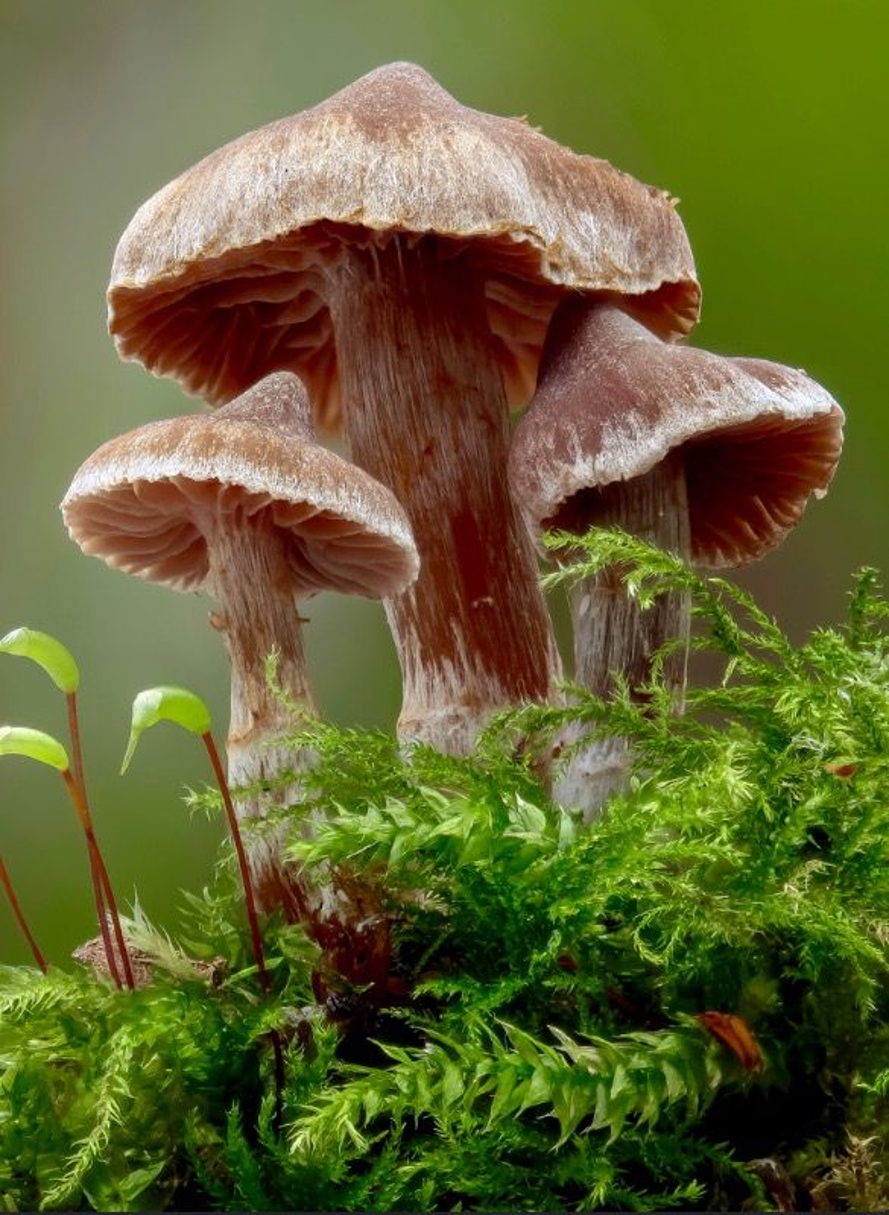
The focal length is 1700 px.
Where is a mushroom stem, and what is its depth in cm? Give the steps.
Pixel: (442, 486)
Edge pixels: (397, 236), (470, 746)
Span in pixels = √((470 - 397)² + (746 - 236)²) = 515 px
Actual span ≈ 2.1 cm
Depth = focal length × actual span / span in pixels = 1700 × 2.1 / 515 = 6.9 cm
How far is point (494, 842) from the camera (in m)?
0.047
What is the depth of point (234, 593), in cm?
6.0
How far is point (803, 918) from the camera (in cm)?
4.5
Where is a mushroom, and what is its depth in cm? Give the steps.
Pixel: (406, 331)
Edge pixels: (327, 100), (534, 696)
Span in pixels = √((534 - 327)² + (696 - 100)²) = 631 px
Actual span ≈ 2.5 cm
Depth = focal length × actual span / span in pixels = 1700 × 2.5 / 631 = 6.7 cm
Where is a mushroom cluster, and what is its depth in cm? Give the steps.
Pixel: (421, 398)
Edge pixels: (111, 319), (804, 501)
Span in pixels = √((804 - 111)² + (501 - 319)²) = 717 px
Actual span ≈ 2.7 cm
Depth = focal length × actual span / span in pixels = 1700 × 2.7 / 717 = 6.4 cm
